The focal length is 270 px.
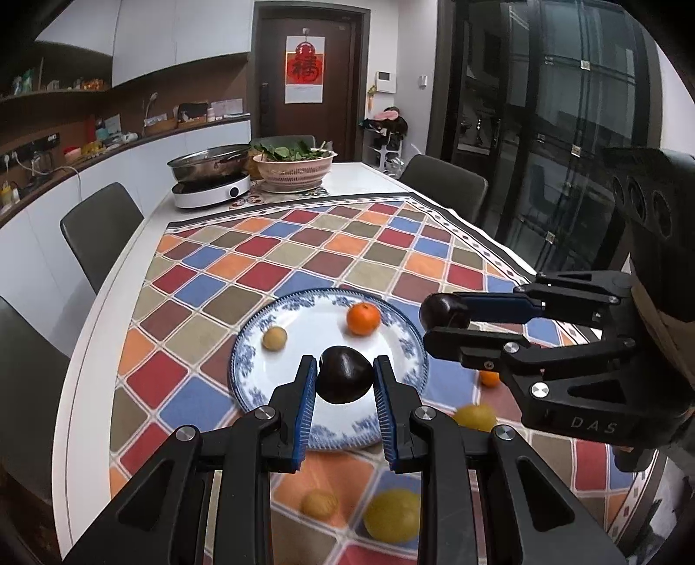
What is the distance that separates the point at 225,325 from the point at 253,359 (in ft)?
0.261

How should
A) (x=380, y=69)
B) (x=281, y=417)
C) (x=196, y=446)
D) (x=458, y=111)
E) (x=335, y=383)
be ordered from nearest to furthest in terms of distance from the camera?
(x=196, y=446), (x=281, y=417), (x=335, y=383), (x=458, y=111), (x=380, y=69)

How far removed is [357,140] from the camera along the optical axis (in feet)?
6.818

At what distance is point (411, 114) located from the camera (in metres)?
1.749

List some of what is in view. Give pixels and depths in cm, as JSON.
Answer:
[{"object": "electric pot", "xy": [211, 178], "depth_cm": 61.7}, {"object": "small orange", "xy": [491, 379], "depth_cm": 25.4}, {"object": "blue-rimmed white plate", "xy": [261, 393], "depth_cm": 24.5}, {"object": "dark plum", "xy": [345, 375], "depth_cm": 11.4}, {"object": "small tan fruit", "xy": [275, 338], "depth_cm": 28.7}]

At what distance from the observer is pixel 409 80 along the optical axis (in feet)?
5.274

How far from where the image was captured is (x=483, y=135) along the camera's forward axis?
7.072 ft

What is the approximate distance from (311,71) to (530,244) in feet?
7.041

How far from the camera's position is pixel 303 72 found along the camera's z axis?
1.659 m

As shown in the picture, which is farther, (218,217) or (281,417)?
(218,217)

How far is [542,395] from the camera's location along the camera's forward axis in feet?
0.236

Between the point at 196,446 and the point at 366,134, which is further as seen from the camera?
the point at 366,134

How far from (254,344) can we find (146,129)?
6.746ft

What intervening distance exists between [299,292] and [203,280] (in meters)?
0.179

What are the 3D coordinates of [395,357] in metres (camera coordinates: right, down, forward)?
(0.058, 0.070, 0.293)

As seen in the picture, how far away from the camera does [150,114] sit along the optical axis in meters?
1.244

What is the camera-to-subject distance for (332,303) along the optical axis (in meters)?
0.355

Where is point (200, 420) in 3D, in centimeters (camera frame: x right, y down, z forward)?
(-14.5, 12.6, 22.0)
